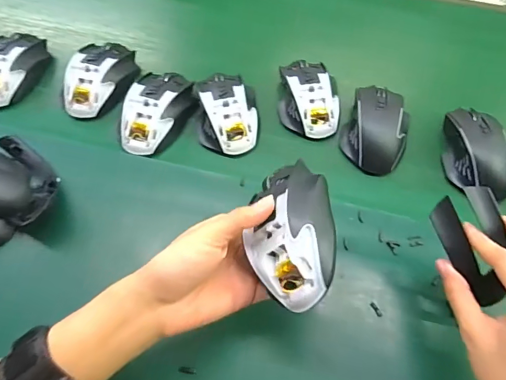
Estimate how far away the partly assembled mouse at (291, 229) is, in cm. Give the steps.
Edge pixels: (279, 168), (306, 311)
Physical span ≈ 10.9 cm
Span in the image = √((306 − 279)² + (311 − 168)²) = 146 px
Focal length ≈ 400 px
Depth = focal length × physical span / span in the image = 400 × 10.9 / 146 = 29.9 cm
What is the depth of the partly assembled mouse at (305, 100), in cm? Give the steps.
Edge pixels: (308, 62), (308, 139)
Physical span ≈ 9.4 cm
Span in the image = 139 − 62 = 77 px
Depth = focal length × physical span / span in the image = 400 × 9.4 / 77 = 48.8 cm
